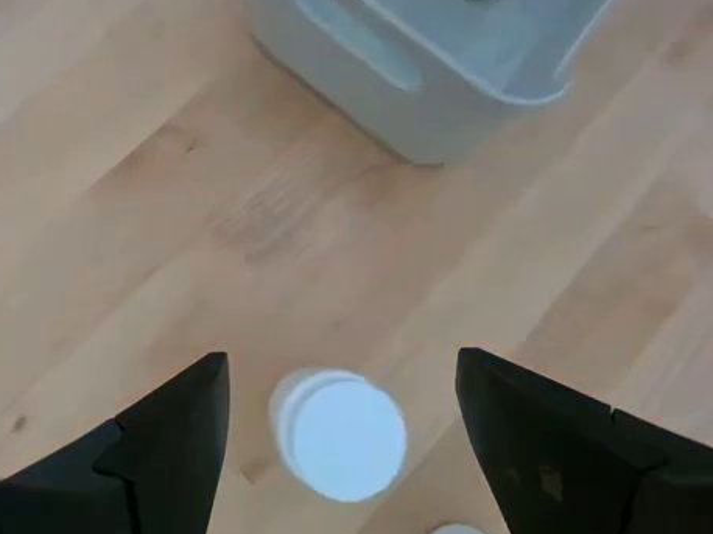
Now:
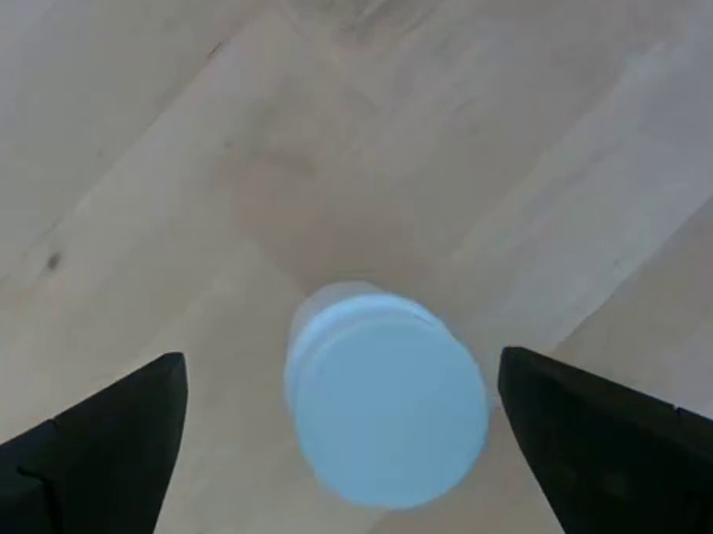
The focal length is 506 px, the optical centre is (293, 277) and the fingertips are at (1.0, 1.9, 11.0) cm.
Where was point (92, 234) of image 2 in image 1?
[53, 401]
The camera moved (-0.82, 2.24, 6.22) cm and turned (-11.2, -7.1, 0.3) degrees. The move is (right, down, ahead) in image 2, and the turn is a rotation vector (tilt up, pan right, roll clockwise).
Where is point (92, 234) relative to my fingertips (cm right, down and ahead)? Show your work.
Match in image 1: (53, 401)
Lens distortion: small
Corrected for the turn = (53, 401) rotated by (11.2, 7.1, -0.3) degrees = (132, 297)
Shift in y = 297 - 234 = 63 px
Pixels from centre = 297 - 277 = 20 px
Depth = (focal length * move down - pixels from centre * move ahead) / shift = (506 * 2.24 - 20 * 6.22) / 63 = (1133.44 - 124.4) / 63 = 1009.04 / 63 = 16.0 cm
Right of the camera = (x - centre x) * depth / focal length = (92 - 293) * 16.0 / 506 = -6.4 cm
Down from the camera = (y - centre y) * depth / focal length = (234 - 277) * 16.0 / 506 = -1.4 cm
Offset = (right, down, depth) - fingertips = (-6.4, -1.4, 16.0) - (1.0, 1.9, 11.0) = (-7.4, -3.3, 5.0) cm
Between the fingers? no
